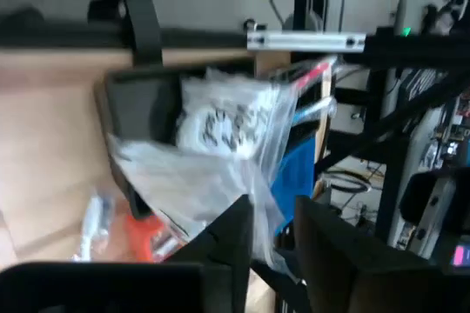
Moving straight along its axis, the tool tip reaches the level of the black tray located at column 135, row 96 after 15 cm.
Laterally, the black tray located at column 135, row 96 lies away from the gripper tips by 11 cm left.
